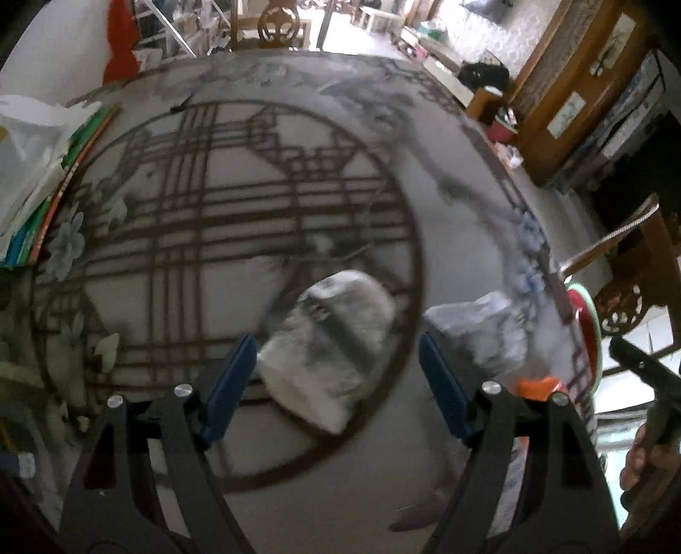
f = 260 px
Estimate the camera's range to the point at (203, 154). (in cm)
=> 23.3
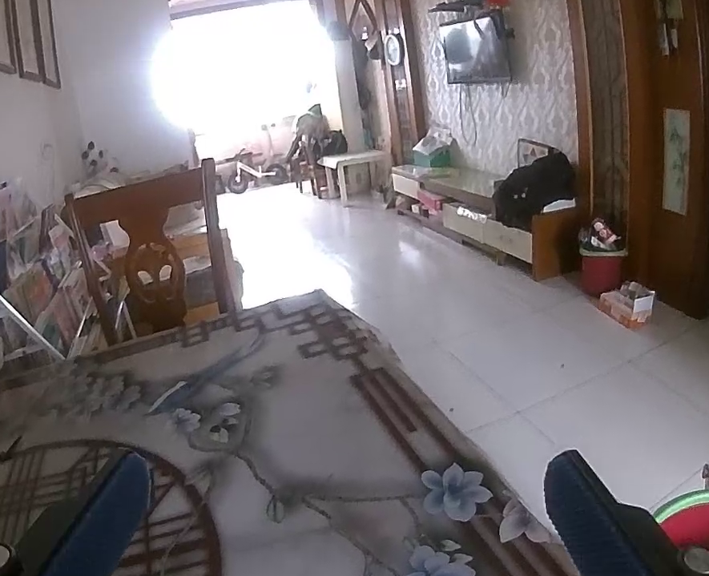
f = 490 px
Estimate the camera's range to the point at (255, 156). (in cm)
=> 524.3
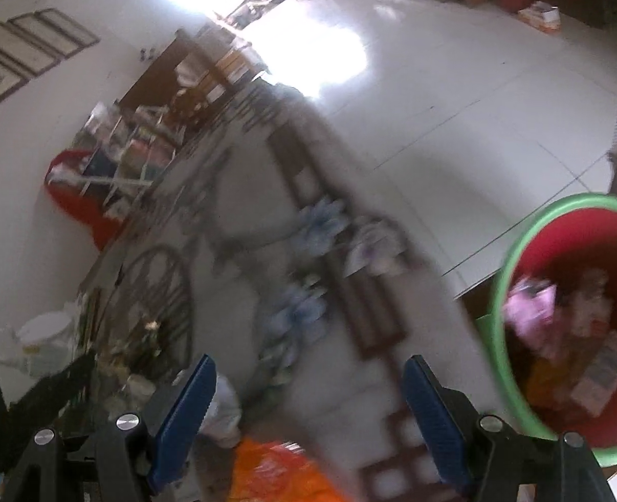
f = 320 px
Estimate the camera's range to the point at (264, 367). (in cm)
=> 27.0
